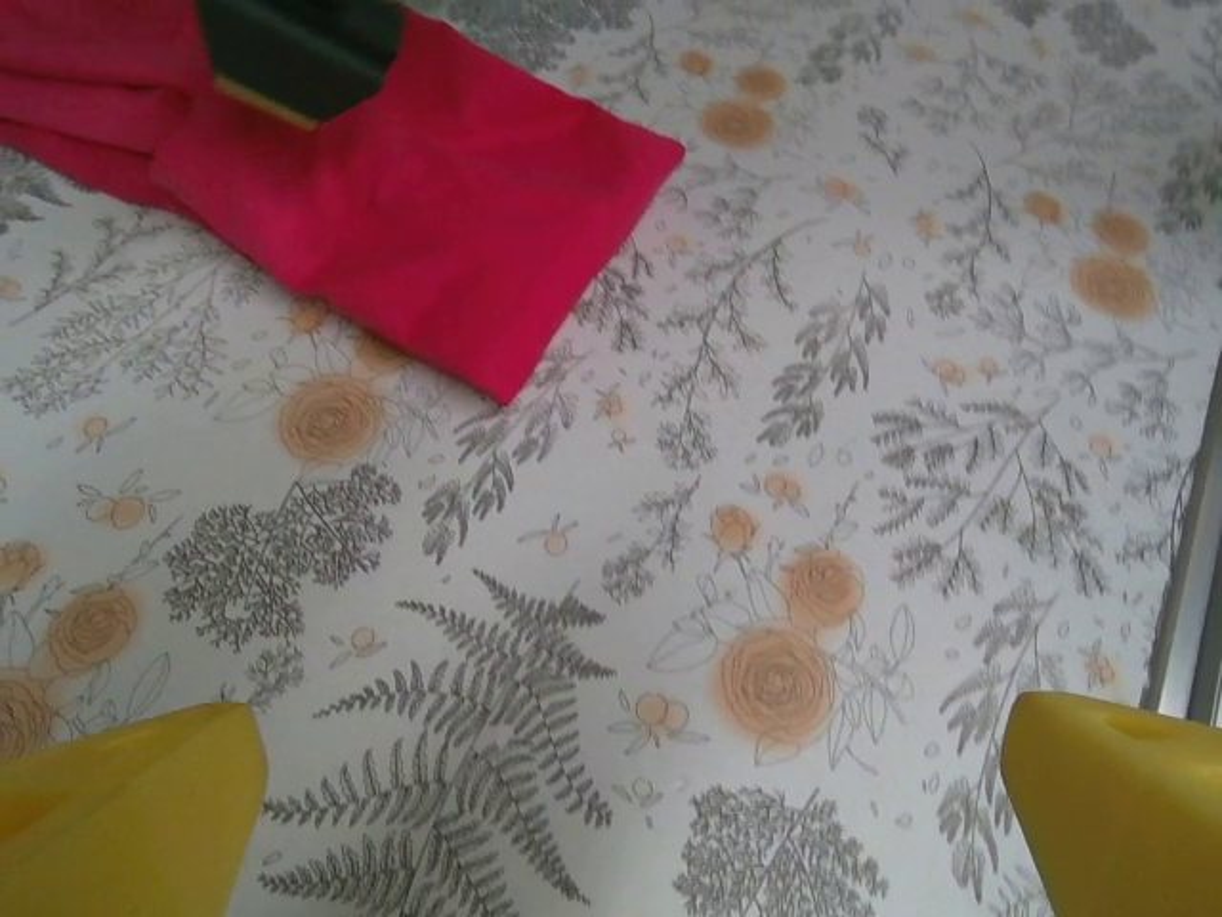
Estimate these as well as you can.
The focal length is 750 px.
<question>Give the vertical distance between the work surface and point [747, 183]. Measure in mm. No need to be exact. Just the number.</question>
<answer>0</answer>
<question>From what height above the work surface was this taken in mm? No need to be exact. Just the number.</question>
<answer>253</answer>
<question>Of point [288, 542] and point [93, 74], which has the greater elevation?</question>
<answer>point [93, 74]</answer>
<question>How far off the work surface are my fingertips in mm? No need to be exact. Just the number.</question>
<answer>154</answer>
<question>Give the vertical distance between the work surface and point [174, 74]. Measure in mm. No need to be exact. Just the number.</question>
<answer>28</answer>
